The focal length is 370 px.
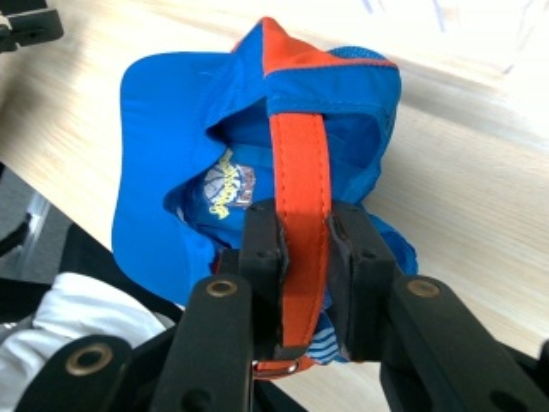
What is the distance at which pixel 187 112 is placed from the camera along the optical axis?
0.224m

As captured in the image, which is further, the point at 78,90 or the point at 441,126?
the point at 78,90

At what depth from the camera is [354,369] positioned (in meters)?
0.215

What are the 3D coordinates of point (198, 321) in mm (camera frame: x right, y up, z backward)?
(-13, -19, -62)

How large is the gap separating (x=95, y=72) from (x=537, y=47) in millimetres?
329

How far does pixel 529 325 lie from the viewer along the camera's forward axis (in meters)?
0.183

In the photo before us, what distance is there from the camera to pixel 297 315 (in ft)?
0.355

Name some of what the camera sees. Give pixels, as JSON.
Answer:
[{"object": "small printed label", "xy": [227, 186]}]

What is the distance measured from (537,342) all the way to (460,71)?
143 mm

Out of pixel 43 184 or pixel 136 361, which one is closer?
pixel 136 361

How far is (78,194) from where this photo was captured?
0.332 m

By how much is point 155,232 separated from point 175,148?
57mm

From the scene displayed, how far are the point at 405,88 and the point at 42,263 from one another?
142.9 centimetres

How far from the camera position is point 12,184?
1.346m

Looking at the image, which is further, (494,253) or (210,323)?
(494,253)

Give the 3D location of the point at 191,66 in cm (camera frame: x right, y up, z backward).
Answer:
(-5.0, 8.3, -22.0)

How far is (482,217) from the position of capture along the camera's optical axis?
194 mm

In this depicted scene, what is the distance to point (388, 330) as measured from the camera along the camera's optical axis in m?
0.075
